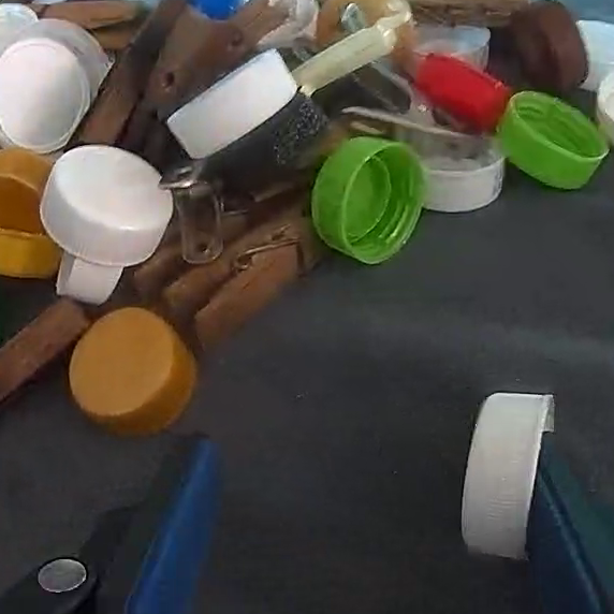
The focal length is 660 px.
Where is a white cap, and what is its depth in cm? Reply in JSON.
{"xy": [503, 470], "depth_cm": 9.8}
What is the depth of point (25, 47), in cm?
15.6
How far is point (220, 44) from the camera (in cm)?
15.8
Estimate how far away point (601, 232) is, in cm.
15.1
